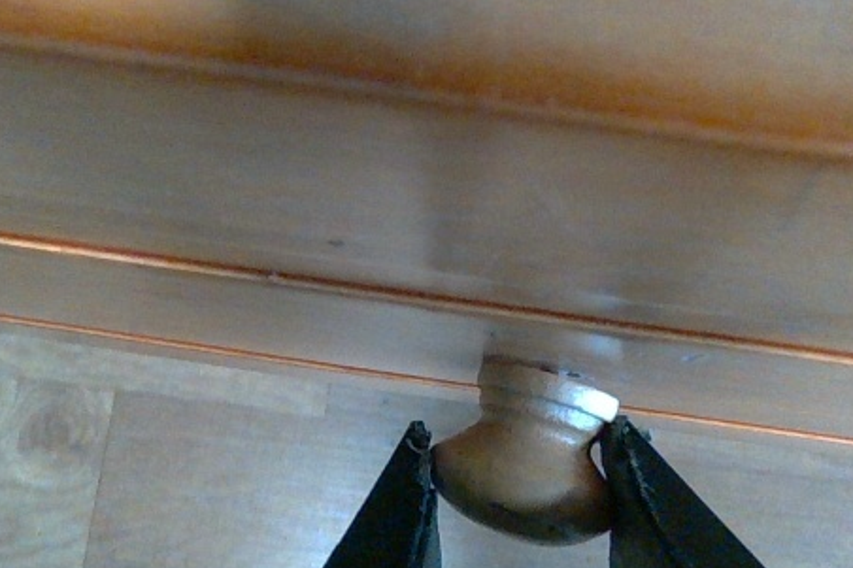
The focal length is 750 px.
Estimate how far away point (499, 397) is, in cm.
9.1
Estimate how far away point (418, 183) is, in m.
0.063
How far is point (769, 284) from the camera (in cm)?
7.3
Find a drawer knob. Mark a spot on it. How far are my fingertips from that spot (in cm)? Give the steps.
Where the fingertips would meet: pixel (498, 447), depth ≈ 10.0 cm
Drawer knob: pixel (525, 459), depth ≈ 8.7 cm
Ahead = object depth − fingertip depth = 8.7 − 10.0 = -1.3 cm
Right of the fingertips ≈ 0.2 cm
Down from the fingertips ≈ -0.2 cm
Total distance = √(ahead² + right² + down²) = √((-1.3)² + 0.2² + (-0.2)²) = 1.3 cm
